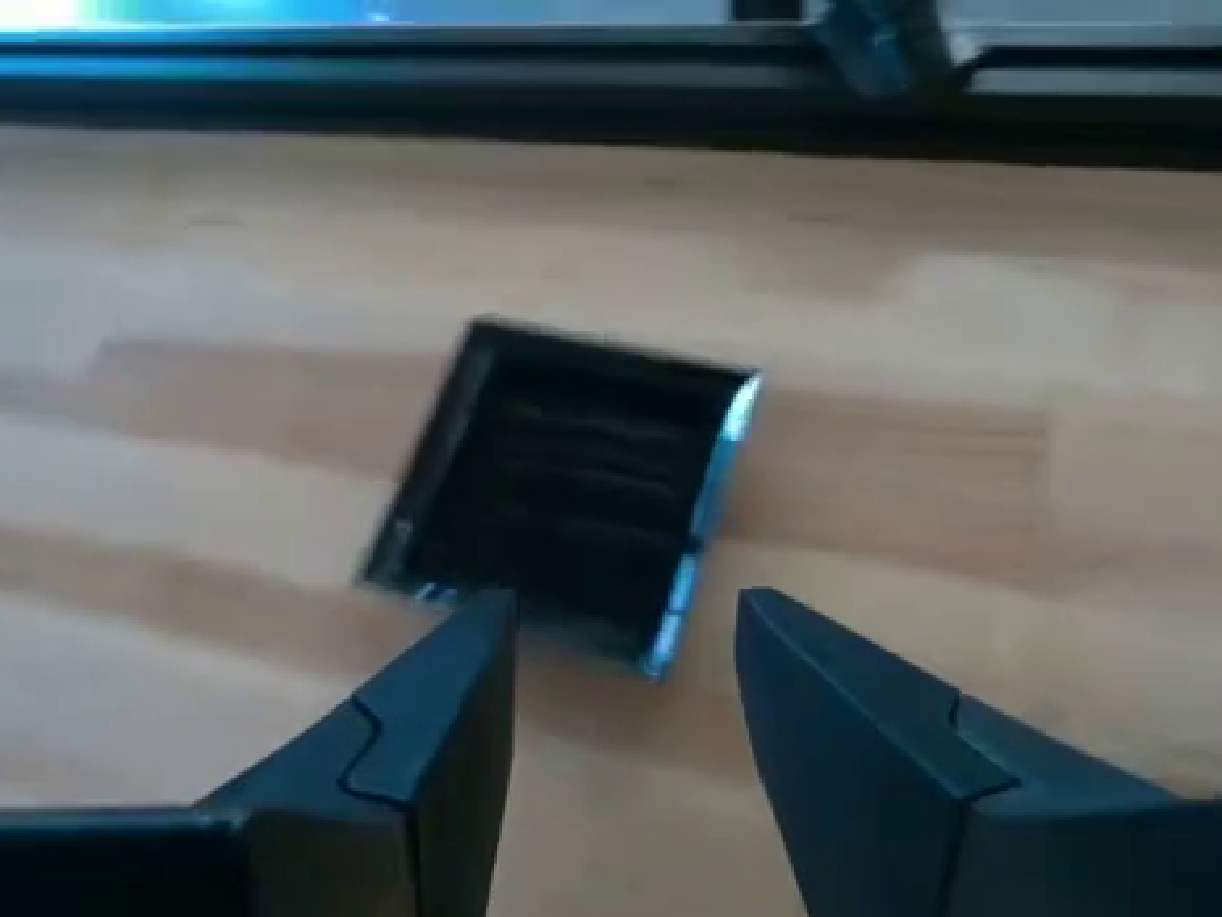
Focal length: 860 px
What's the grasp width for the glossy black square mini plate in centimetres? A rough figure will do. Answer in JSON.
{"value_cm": 6}
